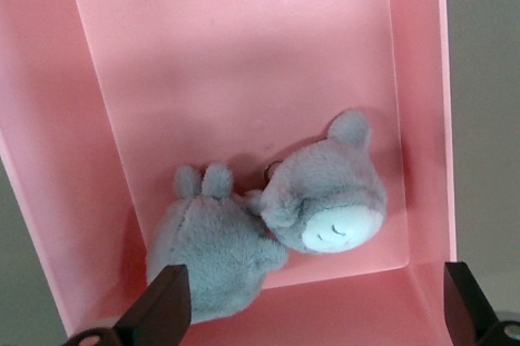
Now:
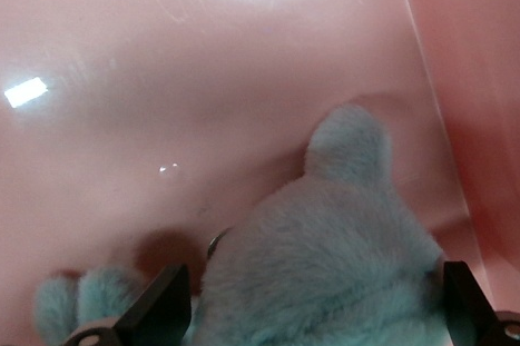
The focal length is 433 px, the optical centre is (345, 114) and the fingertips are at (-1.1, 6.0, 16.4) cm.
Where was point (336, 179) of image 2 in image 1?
[343, 143]
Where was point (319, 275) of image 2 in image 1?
[332, 178]
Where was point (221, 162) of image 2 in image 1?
[284, 125]
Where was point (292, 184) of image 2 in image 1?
[322, 141]
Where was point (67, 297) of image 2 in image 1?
[194, 175]
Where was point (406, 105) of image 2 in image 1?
[384, 117]
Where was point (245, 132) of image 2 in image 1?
[300, 112]
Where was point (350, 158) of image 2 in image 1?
[351, 135]
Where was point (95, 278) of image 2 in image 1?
[215, 168]
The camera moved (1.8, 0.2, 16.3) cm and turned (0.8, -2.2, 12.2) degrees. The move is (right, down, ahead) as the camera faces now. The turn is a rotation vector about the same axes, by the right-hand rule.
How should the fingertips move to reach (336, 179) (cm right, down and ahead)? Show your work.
Same point in image 1: (343, 143)
Lens distortion: small, but there's too little parallax to triangulate reliably
Depth ≈ 15.0 cm
Right of the camera = (x - centre x) × depth / focal length = (336 - 345) × 15.0 / 433 = -0.3 cm
Down from the camera = (y - centre y) × depth / focal length = (179 - 114) × 15.0 / 433 = 2.3 cm
Offset = (right, down, depth) - fingertips = (-0.3, 2.3, 15.0) - (-1.1, 6.0, 16.4) = (0.8, -3.7, -1.4) cm
Between the fingers? no
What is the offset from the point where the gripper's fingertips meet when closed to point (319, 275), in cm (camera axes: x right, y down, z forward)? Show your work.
Same point in image 1: (332, 178)
Lens distortion: small
Corrected for the turn = (332, 178) rotated by (-0.8, 2.2, -12.2) degrees = (363, 184)
Parallax in y = 184 - 275 = -91 px
Pixels from centre = 184 - 114 = 70 px
Depth = (focal length × move down - pixels from centre × move ahead) / parallax = (433 × 0.2 - 70 × 16.3) / (-91) = (86.6 - 1141) / (-91) = -1054.4 / (-91) = 11.6 cm
Right of the camera = (x - centre x) × depth / focal length = (319 - 345) × 11.6 / 433 = -0.7 cm
Down from the camera = (y - centre y) × depth / focal length = (275 - 114) × 11.6 / 433 = 4.3 cm
Offset = (right, down, depth) - fingertips = (-0.7, 4.3, 11.6) - (-1.1, 6.0, 16.4) = (0.4, -1.7, -4.8) cm
Between the fingers? no
